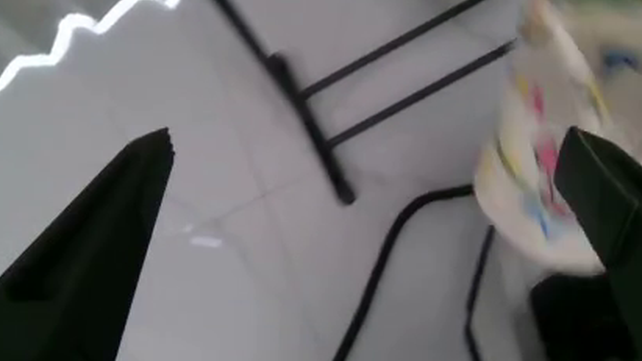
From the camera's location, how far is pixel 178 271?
1.12 m

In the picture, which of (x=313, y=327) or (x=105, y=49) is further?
(x=105, y=49)

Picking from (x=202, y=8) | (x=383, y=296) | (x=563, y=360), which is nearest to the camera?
(x=563, y=360)

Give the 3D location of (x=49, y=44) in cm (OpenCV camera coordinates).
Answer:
(-76.6, -38.2, 141.1)

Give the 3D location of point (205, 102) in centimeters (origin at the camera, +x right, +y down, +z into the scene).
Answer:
(-28.4, -19.1, 124.2)

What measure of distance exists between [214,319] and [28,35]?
100.6cm

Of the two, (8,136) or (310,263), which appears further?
(8,136)

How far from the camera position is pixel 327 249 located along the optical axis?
105.6cm

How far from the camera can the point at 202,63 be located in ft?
4.19

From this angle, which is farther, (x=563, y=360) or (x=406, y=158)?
(x=406, y=158)

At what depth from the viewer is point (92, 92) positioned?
4.365 ft

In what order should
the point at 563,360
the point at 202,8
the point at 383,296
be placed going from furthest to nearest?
1. the point at 202,8
2. the point at 383,296
3. the point at 563,360

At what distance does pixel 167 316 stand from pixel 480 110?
0.80 m

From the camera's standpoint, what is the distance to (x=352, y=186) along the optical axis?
3.557ft

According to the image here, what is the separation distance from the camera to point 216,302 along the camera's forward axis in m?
1.08

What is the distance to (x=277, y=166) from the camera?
114.2cm

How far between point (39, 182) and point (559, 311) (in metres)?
1.21

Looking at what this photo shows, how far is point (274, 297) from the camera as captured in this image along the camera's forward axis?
105.5 cm

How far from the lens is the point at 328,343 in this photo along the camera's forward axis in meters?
1.00

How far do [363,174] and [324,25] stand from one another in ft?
1.30

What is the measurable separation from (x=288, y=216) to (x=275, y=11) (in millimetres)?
532

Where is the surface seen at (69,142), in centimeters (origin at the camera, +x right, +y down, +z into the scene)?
(-64.7, -9.6, 130.2)

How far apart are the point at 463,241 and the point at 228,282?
491 mm
